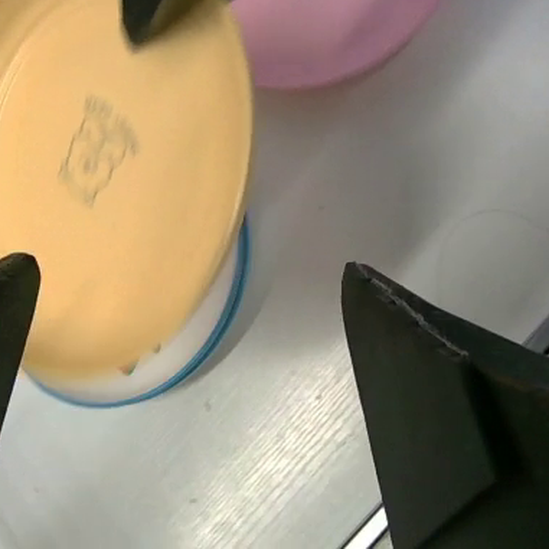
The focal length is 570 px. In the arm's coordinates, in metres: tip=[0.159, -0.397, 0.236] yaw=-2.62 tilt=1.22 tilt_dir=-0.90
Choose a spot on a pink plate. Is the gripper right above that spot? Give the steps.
Pink plate: at (335, 12)
Where the gripper would land: (337, 339)
Offset right in the picture ≈ 0.014 m
Offset up in the picture ≈ 0.218 m
Picture right, in the arm's axes = (cos(yaw), sin(yaw)) = (cos(-2.62), sin(-2.62)) = (-0.867, -0.498)
Picture up, in the arm's axes = (-sin(yaw), cos(yaw)) = (0.498, -0.867)
Move = offset right × picture right + offset up × picture up = 0.014 × (-0.867, -0.498) + 0.218 × (0.498, -0.867) = (0.096, -0.196) m
Target = tip + move = (0.159, -0.397) + (0.096, -0.196) = (0.255, -0.593) m
Distance to move = √(0.096² + (-0.196)²) = 0.218 m
Lined up (within 0.02 m)? 0.218 ≥ 0.02, so no
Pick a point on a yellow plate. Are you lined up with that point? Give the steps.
Yellow plate: at (95, 156)
Where the gripper would land: (337, 339)
Offset right in the picture ≈ -0.083 m
Offset up in the picture ≈ 0.076 m
Picture right, in the arm's axes = (cos(yaw), sin(yaw)) = (cos(-2.62), sin(-2.62)) = (-0.867, -0.498)
Picture up, in the arm's axes = (-sin(yaw), cos(yaw)) = (0.498, -0.867)
Move = offset right × picture right + offset up × picture up = -0.083 × (-0.867, -0.498) + 0.076 × (0.498, -0.867) = (0.110, -0.025) m
Target = tip + move = (0.159, -0.397) + (0.110, -0.025) = (0.269, -0.422) m
Distance to move = √(0.110² + (-0.025)²) = 0.113 m
Lined up (within 0.02 m)? 0.113 ≥ 0.02, so no
